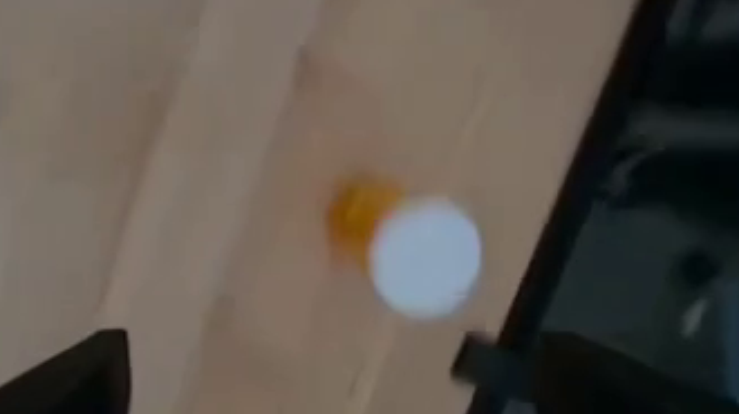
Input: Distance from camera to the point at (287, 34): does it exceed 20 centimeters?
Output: yes
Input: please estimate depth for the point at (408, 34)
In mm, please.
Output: The depth is 328 millimeters.
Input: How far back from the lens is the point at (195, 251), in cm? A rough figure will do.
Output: It's roughly 31 centimeters from the lens.
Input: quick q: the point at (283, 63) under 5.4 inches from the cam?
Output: no
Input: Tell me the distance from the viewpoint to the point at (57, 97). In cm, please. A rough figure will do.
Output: Close to 28 centimeters.
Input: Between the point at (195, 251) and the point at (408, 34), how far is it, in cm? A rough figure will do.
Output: roughly 13 centimeters
